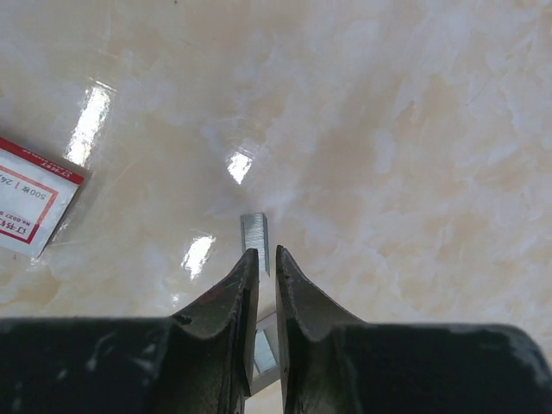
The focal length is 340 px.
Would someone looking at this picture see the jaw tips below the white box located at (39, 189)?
yes

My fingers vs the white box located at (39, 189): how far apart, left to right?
left 9.0 cm

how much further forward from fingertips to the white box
1.1 cm

